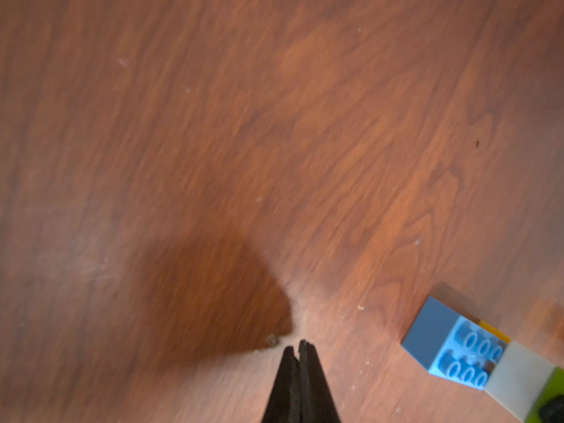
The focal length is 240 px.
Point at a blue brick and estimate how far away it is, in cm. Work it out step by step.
Pixel: (459, 353)
Edge pixels: (436, 375), (469, 320)
Apparent size = √((469 − 436)² + (375 − 320)²) = 64 px
Physical size ≈ 3.1 cm
Distance = focal length × physical size / apparent size = 240 × 3.1 / 64 = 11.6 cm
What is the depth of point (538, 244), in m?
0.165
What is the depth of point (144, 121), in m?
0.064
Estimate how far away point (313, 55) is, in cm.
7.7
